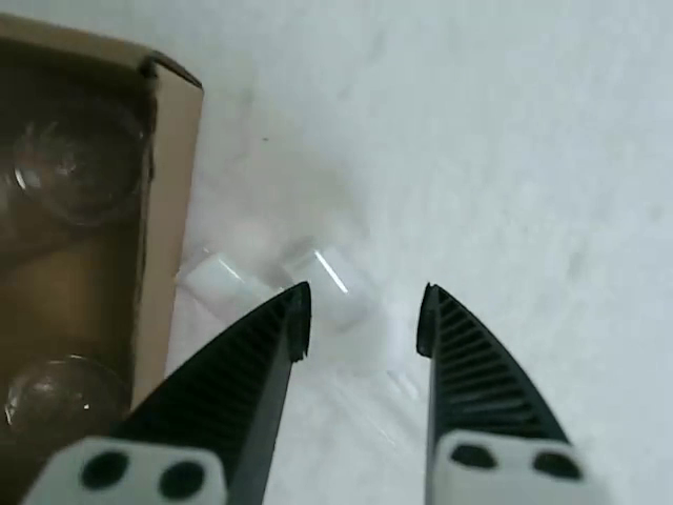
Operator: Which is nearer to the camera, would you say: the spot at [114, 445] or the spot at [185, 219]?
Robot: The closer one is the spot at [114, 445].
Operator: Between the spot at [557, 309] and the spot at [114, 372], what's the distance? Roughly is fine.
Robot: 17 cm or so.
Operator: How far from the camera would you say the spot at [114, 372] is? Roughly is fine.
Robot: I'd estimate 17 cm.
Operator: distance the spot at [351, 47] and the spot at [404, 174]
Roughly is fine.
Robot: The distance is about 5 cm.
Operator: Give the depth of the spot at [404, 174] relative to the camera. Roughly is fine.
Robot: 18 cm.
Operator: how far the spot at [114, 445] from the spot at [213, 231]
Roughly is fine.
Robot: They're about 10 cm apart.
Operator: Please tell me the depth of the spot at [557, 309] as seen from the camera. Roughly is fine.
Robot: Looks like 19 cm.
Operator: Tell me the distance from the viewpoint to the spot at [351, 47]. Roughly is fine.
Robot: It's about 17 cm away.
